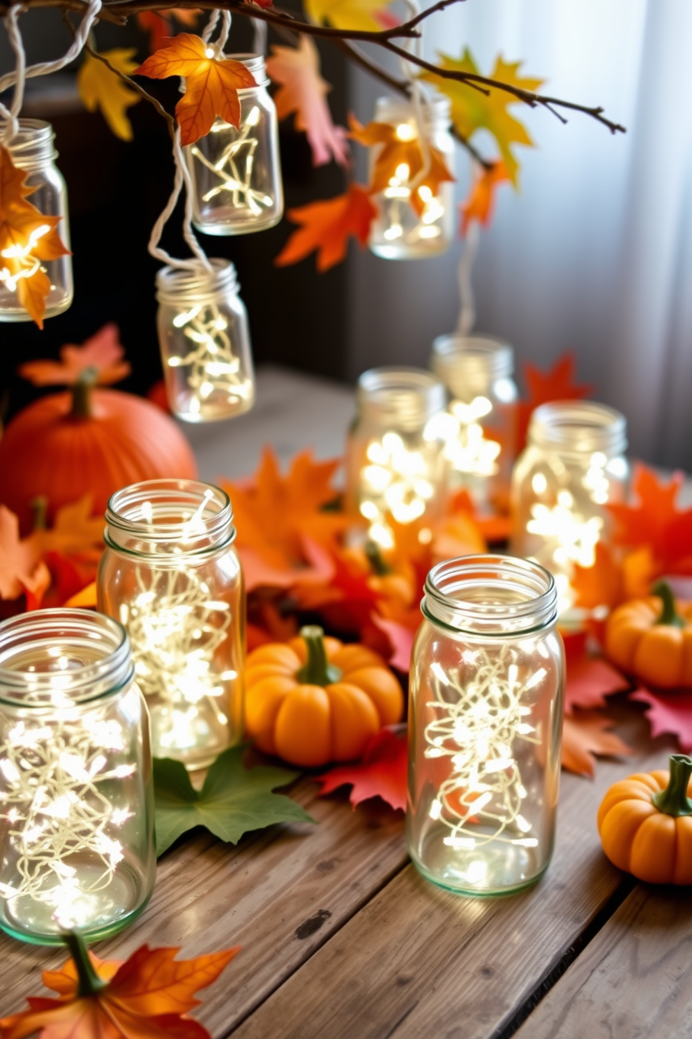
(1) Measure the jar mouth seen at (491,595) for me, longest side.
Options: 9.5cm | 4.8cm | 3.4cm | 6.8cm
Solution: 6.8cm
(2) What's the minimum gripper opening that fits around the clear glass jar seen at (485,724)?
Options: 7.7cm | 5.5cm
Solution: 7.7cm
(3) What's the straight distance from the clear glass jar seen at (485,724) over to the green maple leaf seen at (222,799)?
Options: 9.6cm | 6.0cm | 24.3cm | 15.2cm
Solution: 15.2cm
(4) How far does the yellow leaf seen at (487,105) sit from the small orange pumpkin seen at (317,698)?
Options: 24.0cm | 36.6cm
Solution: 36.6cm
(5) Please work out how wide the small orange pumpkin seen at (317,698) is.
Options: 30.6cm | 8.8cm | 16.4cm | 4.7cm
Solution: 8.8cm
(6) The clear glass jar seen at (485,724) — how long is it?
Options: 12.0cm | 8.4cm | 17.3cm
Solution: 17.3cm
